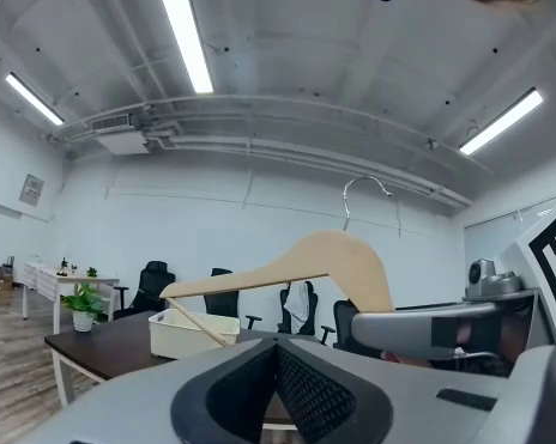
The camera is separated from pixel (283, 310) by 2015 millimetres.
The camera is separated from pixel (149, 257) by 2303 millimetres.
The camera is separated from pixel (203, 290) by 190 millimetres.
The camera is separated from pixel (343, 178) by 2880 millimetres.
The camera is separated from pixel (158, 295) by 1992 millimetres.
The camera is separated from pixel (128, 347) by 495 millimetres.
